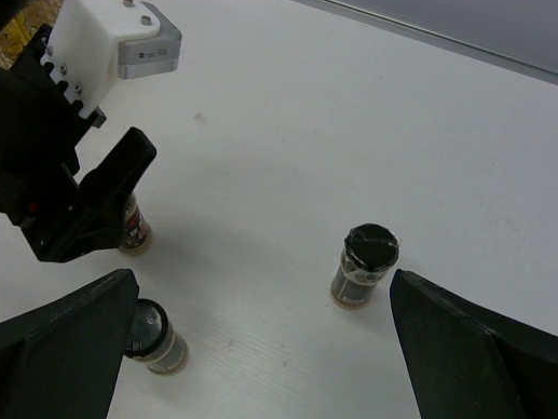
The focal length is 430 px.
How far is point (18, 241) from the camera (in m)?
0.439
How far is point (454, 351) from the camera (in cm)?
9.6
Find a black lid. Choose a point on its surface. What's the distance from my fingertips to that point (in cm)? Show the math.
Where the fingertips would meet: at (260, 278), depth: about 14.9 cm
Black lid: at (370, 244), depth: about 32.3 cm
Forward = object depth - fingertip depth = 32.3 - 14.9 = 17.4 cm
Right of the fingertips: about 8.4 cm
Down from the fingertips: about -0.1 cm
Distance = sqrt(forward^2 + right^2 + down^2) = sqrt(17.4^2 + 8.4^2 + (-0.1)^2) = 19.3 cm
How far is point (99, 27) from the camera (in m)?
0.222
